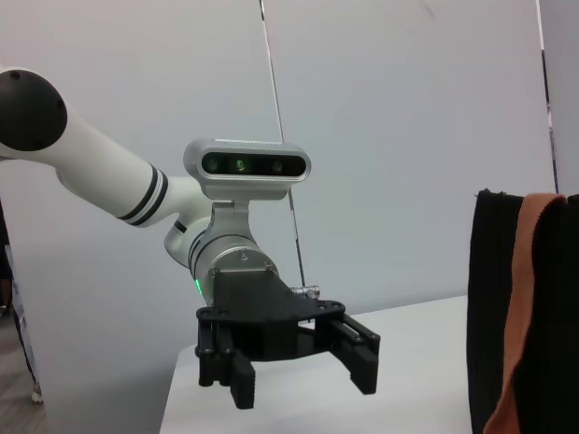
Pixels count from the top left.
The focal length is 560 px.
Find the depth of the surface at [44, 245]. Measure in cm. 79.1 centimetres
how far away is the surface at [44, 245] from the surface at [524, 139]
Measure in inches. 28.1 inches
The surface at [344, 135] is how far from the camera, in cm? 82.6 centimetres
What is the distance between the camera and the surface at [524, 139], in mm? 859 millimetres
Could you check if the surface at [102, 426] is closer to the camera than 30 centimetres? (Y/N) N
